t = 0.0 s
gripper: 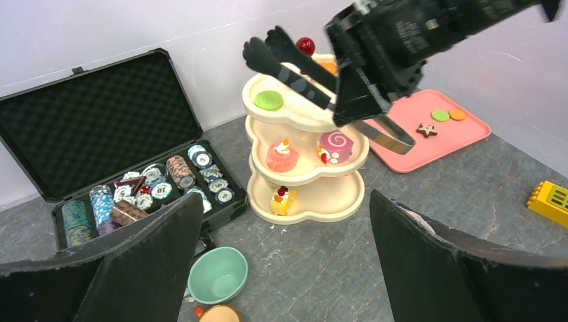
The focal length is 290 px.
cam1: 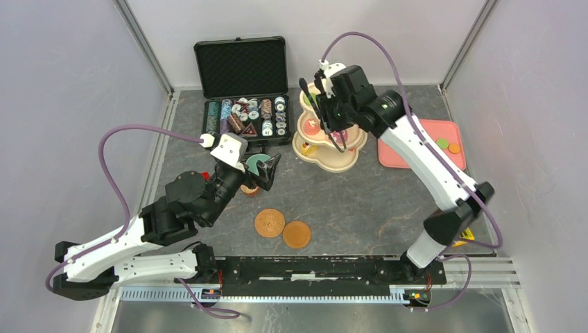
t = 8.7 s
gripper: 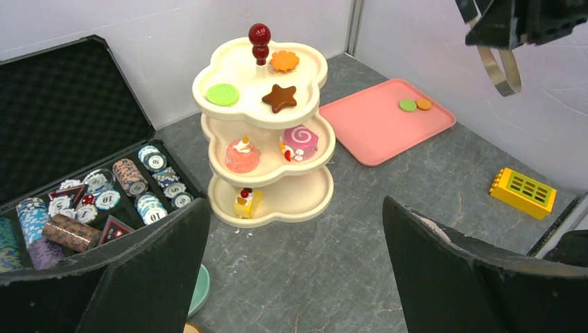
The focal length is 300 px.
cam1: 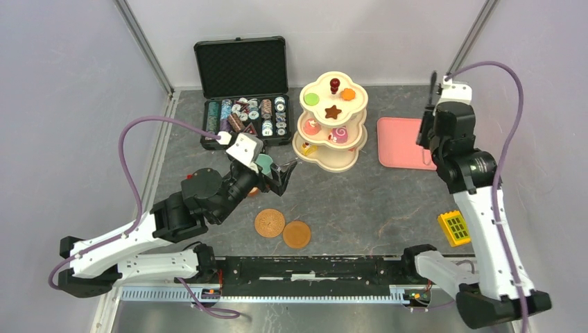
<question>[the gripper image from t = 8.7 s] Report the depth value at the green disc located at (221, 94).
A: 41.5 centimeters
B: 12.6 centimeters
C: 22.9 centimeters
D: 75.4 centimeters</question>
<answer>A: 41.5 centimeters</answer>
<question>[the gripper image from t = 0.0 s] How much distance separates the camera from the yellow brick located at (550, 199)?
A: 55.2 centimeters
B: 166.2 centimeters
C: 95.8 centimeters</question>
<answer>A: 55.2 centimeters</answer>
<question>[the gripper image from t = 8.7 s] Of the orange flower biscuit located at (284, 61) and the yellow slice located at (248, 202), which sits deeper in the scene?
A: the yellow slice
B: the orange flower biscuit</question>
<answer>A: the yellow slice</answer>
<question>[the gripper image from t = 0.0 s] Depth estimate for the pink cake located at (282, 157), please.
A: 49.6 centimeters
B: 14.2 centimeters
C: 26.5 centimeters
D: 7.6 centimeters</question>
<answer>A: 49.6 centimeters</answer>
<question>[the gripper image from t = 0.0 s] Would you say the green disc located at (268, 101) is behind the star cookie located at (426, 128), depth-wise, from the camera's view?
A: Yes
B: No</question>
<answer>B: No</answer>
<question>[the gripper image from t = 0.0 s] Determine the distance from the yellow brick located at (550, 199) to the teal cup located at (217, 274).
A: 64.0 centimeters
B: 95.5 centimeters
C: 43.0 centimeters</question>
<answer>A: 64.0 centimeters</answer>
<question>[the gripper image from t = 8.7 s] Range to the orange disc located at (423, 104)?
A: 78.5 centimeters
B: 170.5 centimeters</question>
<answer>A: 78.5 centimeters</answer>
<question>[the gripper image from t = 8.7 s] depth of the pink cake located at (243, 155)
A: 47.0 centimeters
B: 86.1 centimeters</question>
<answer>A: 47.0 centimeters</answer>
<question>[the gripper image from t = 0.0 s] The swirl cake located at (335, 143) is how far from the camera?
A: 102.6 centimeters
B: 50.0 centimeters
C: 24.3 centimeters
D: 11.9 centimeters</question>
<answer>B: 50.0 centimeters</answer>
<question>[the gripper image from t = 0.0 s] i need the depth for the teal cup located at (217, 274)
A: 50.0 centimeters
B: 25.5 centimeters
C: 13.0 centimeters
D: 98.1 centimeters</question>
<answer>A: 50.0 centimeters</answer>
